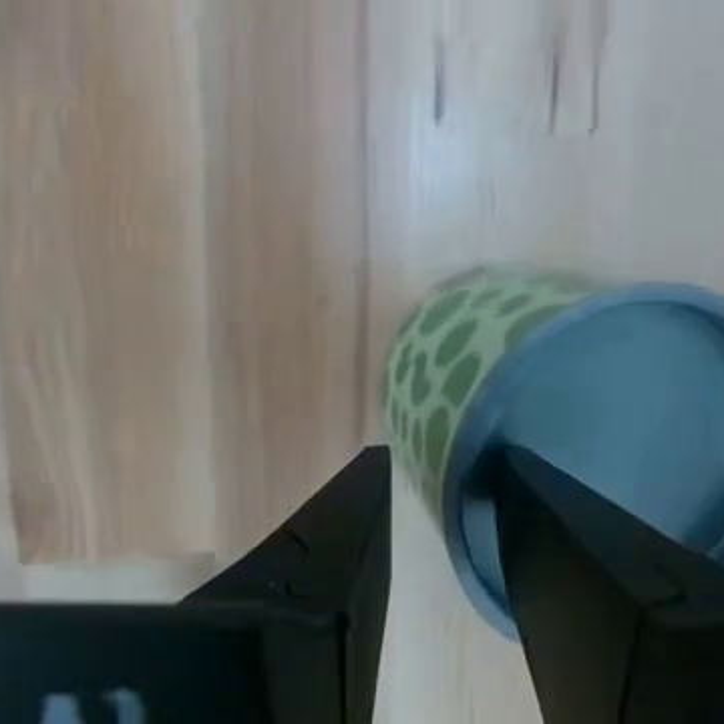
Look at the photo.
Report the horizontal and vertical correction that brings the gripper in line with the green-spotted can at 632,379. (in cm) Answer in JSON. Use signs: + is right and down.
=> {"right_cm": 3.3, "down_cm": -1.4}
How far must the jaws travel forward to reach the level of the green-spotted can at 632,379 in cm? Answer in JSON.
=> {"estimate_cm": 1.0}
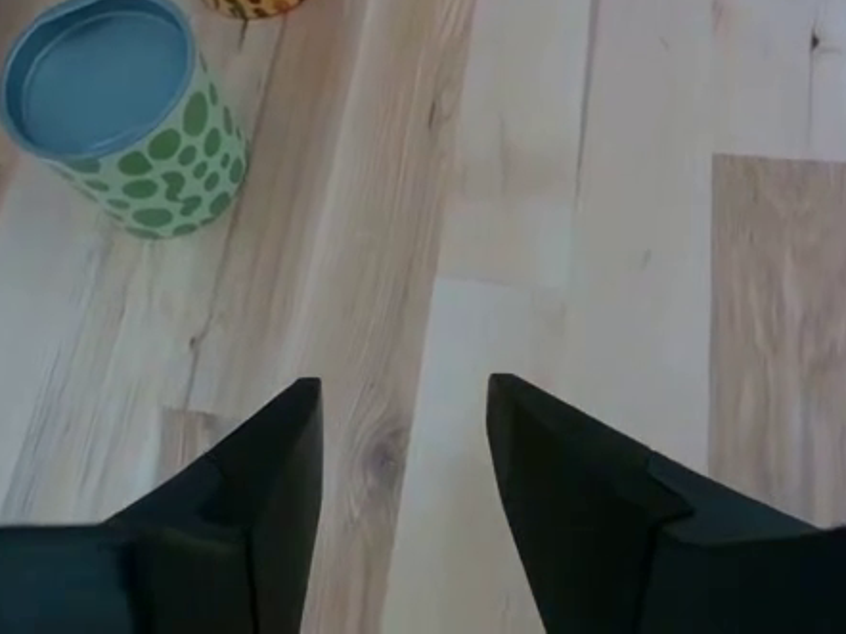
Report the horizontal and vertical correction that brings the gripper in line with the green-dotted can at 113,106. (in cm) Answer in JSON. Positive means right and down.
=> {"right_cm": -8.3, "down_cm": -4.5}
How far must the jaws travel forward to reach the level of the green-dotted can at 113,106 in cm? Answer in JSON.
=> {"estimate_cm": 10.3}
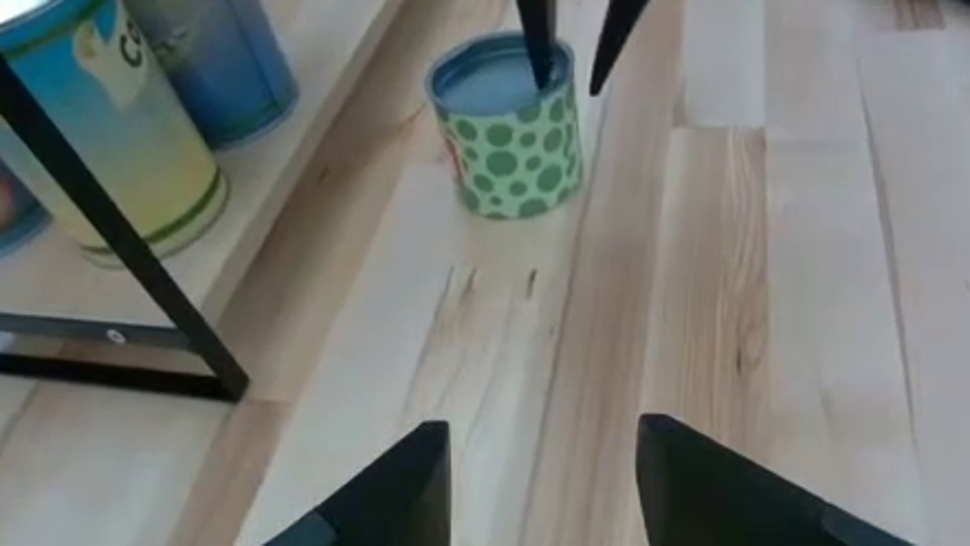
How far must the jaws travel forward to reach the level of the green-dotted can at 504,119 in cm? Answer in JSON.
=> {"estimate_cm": 20.4}
